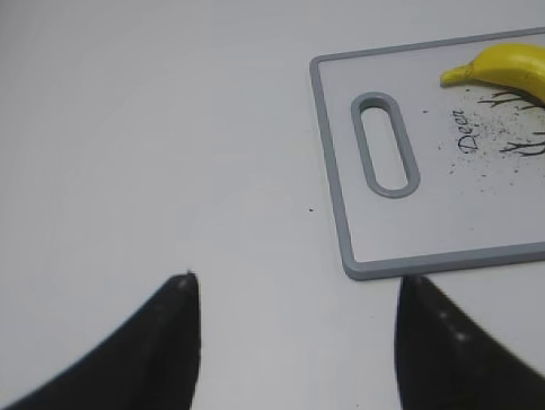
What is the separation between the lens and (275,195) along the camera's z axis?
1.380 feet

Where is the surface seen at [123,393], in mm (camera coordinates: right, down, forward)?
(-20, 25, 77)

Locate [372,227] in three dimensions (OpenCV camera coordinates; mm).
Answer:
(71, 16, 390)

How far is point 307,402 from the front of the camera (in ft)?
1.09

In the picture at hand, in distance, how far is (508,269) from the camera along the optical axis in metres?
0.36

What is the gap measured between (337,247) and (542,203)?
14.7 centimetres

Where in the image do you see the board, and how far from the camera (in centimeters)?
(375,243), 38.2 centimeters

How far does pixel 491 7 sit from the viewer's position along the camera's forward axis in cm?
52.4

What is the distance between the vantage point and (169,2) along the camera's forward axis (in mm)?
585

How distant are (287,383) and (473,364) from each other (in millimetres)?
270

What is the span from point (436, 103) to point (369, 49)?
93 millimetres

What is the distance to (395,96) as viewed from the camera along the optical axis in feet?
1.52

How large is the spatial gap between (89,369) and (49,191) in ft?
1.30

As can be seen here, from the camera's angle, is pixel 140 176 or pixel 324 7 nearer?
pixel 140 176

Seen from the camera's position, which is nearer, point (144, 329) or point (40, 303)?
point (144, 329)

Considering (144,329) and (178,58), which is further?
(178,58)

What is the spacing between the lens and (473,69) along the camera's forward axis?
45.2cm

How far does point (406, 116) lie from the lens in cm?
44.8
